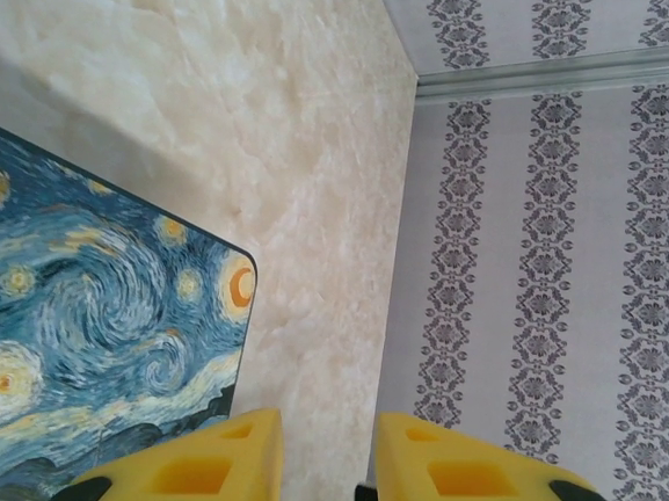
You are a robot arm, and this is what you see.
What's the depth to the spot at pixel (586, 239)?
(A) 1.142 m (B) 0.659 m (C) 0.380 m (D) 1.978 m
B
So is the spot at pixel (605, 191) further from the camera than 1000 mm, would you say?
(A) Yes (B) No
B
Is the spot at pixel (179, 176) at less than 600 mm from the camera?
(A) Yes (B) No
A
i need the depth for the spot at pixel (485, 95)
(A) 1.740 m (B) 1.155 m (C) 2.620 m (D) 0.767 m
D
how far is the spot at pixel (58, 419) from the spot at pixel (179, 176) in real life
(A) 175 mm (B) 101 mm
A
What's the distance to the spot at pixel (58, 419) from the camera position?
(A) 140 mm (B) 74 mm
A
